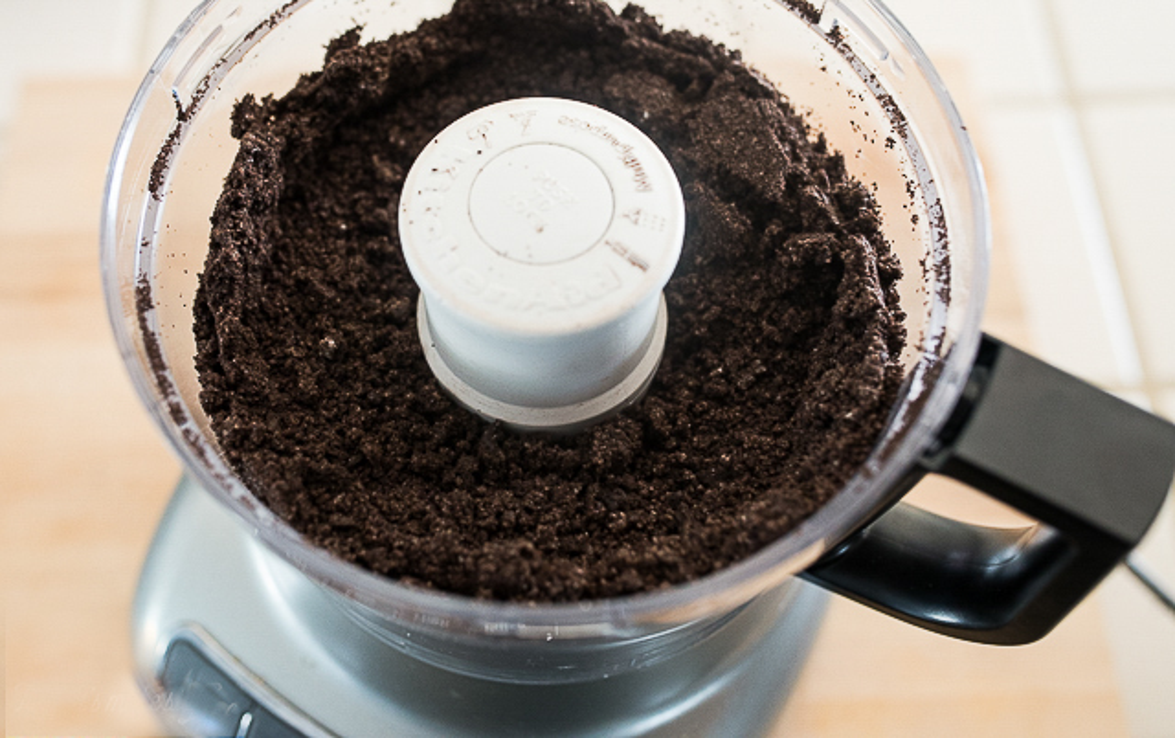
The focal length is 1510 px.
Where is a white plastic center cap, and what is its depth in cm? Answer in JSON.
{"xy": [542, 259], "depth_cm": 28.7}
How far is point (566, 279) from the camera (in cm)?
28.6
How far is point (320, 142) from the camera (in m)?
0.33
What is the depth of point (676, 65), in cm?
32.8
